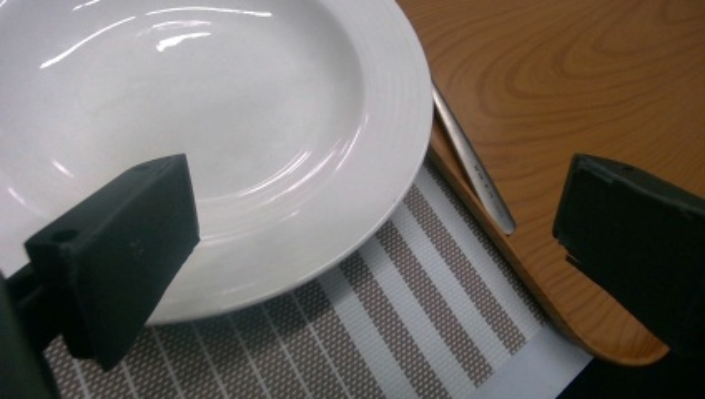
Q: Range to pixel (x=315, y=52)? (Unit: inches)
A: around 7.6 in
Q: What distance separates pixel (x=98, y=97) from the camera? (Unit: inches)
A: around 6.5 in
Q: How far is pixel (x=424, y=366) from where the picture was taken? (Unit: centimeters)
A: around 14.9 cm
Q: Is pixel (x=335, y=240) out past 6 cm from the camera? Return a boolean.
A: true
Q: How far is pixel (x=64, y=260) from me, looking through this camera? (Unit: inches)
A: around 2.1 in
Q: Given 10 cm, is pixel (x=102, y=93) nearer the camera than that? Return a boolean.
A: false
